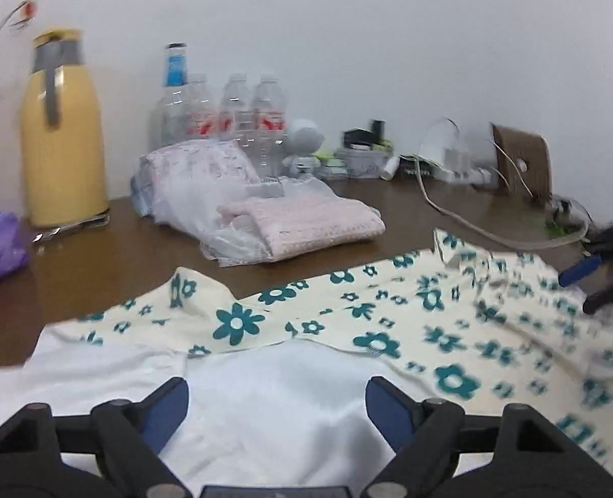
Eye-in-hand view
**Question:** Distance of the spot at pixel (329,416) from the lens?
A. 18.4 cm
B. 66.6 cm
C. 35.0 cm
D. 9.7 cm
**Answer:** A

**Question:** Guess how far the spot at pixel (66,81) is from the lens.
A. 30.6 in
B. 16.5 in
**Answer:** B

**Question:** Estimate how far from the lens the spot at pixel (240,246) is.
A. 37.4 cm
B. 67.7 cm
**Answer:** A

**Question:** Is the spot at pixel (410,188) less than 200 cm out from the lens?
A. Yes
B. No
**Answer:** A

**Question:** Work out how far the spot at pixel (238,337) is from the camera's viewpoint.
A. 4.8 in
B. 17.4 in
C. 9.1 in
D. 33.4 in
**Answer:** C

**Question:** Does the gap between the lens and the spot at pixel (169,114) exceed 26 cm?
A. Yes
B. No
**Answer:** A

